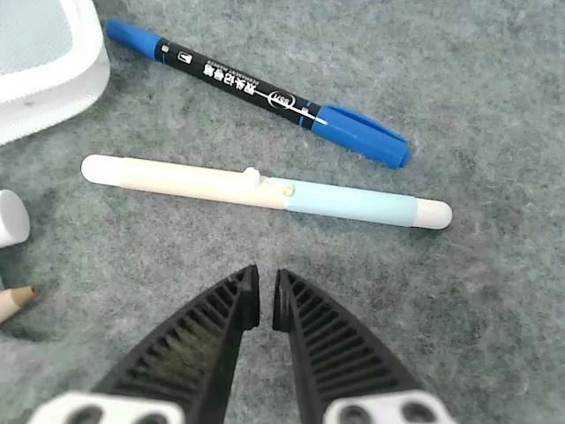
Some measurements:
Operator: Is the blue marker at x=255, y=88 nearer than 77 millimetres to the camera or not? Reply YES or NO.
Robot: NO
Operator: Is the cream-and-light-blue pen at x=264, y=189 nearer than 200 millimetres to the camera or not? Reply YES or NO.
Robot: YES
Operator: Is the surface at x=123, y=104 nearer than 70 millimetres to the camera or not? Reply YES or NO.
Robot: NO
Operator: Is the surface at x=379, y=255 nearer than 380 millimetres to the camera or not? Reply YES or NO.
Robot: YES
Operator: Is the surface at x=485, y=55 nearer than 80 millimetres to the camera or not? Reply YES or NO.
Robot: NO
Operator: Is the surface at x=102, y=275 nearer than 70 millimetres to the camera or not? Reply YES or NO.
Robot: NO
